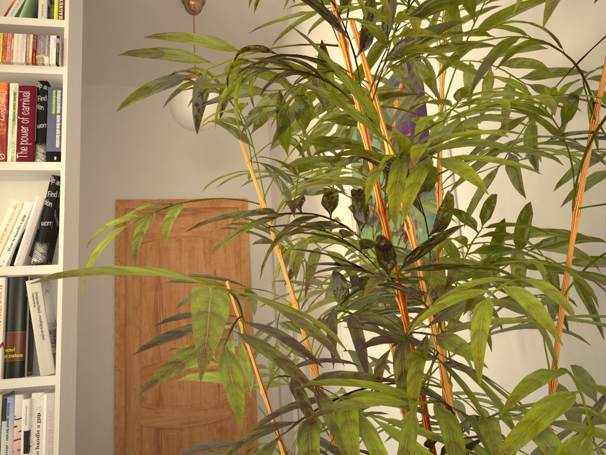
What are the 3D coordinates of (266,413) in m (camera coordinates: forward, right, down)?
(3.63, -0.25, 1.31)

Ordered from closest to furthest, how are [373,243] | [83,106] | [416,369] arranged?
1. [416,369]
2. [373,243]
3. [83,106]

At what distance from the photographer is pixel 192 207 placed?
379 cm

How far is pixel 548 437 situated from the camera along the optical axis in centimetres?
36

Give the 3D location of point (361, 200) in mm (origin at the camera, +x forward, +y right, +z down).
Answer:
(555, 62, -24)

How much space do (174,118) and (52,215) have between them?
1.10 meters

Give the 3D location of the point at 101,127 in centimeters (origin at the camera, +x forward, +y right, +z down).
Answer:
(378, -145, -69)

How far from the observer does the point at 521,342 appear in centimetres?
103

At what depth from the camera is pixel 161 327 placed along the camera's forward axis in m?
3.61

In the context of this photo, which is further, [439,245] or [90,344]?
[90,344]

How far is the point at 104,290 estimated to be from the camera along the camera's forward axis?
357cm

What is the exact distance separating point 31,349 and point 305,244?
152 cm

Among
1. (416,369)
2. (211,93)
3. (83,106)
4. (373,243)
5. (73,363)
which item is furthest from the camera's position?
(83,106)

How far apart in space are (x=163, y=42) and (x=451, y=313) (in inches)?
128

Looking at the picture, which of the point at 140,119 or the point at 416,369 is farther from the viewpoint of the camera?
the point at 140,119

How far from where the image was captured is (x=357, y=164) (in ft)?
6.36

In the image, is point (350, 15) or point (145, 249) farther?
point (145, 249)

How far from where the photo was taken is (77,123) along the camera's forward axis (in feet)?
6.67

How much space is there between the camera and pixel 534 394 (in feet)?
3.26

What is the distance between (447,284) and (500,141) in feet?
2.10

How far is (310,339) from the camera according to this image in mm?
2952

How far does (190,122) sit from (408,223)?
2.31 meters

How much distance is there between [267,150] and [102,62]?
1.29 meters
